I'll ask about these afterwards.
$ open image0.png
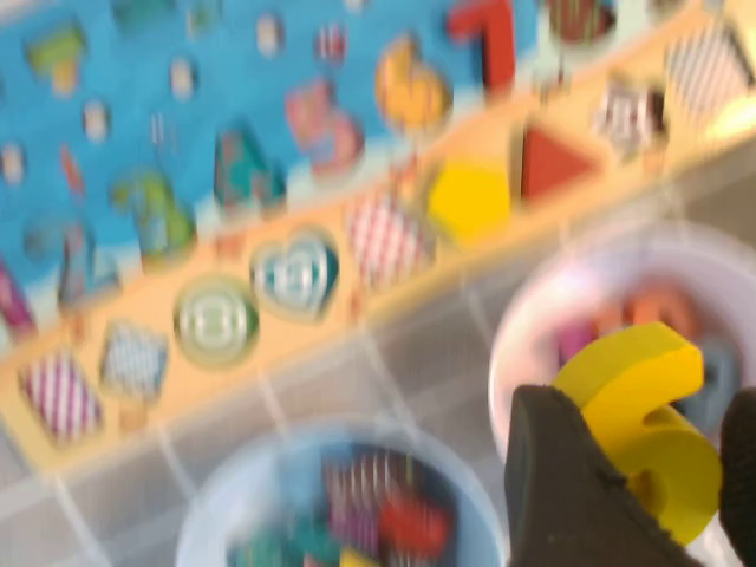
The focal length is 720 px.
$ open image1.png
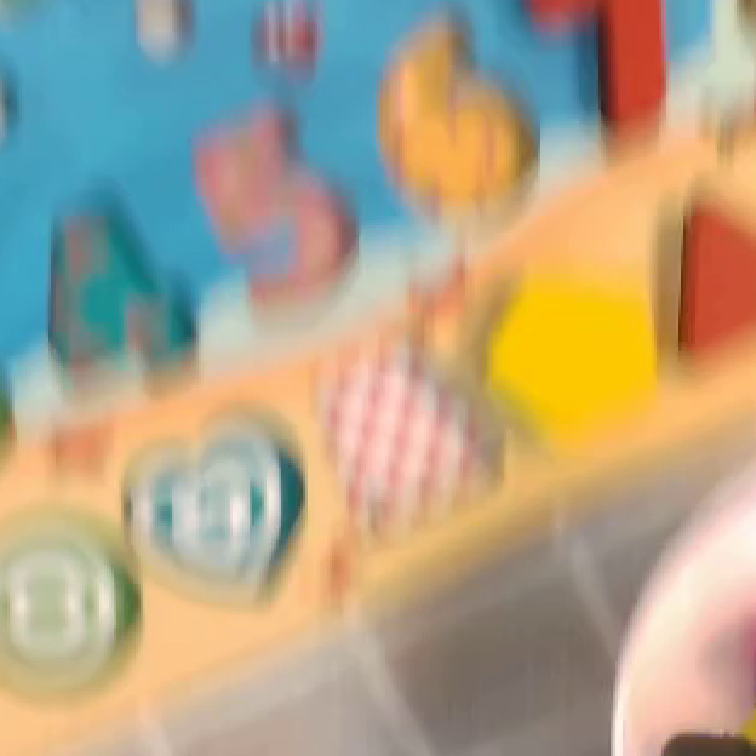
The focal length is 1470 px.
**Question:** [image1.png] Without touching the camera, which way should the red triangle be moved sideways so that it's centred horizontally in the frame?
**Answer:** Left.

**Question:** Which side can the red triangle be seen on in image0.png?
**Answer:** Right.

